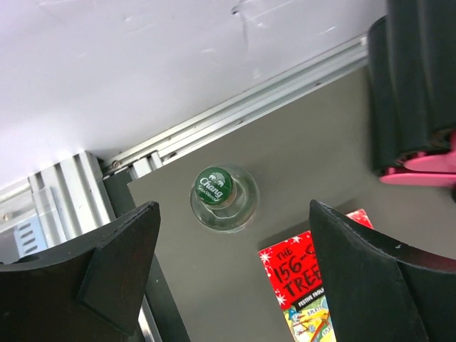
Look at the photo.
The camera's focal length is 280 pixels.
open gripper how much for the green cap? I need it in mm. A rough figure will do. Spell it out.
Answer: Twenty-six millimetres.
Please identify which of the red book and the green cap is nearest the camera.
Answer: The green cap.
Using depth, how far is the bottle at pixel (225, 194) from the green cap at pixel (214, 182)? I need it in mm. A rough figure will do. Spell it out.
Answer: Eleven millimetres.
